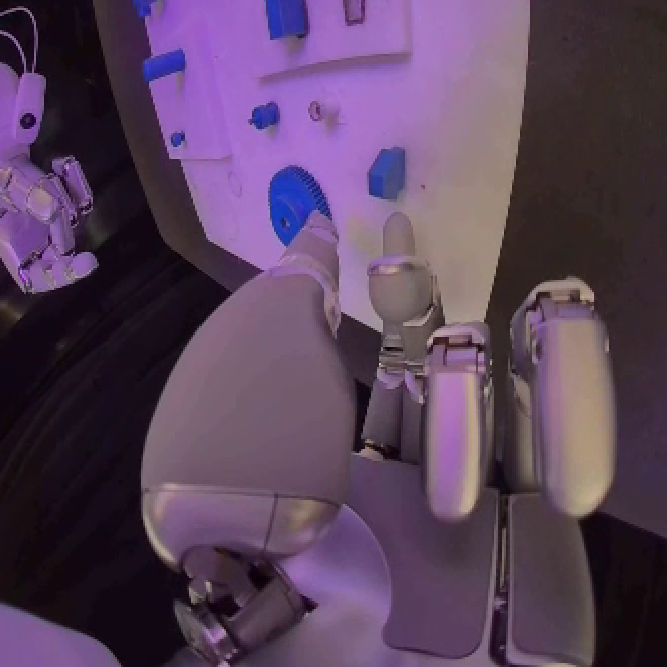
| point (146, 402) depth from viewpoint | 0.644 m |
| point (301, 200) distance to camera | 0.180 m |
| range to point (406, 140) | 0.123 m |
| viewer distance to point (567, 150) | 0.078 m |
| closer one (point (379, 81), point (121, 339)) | point (379, 81) |
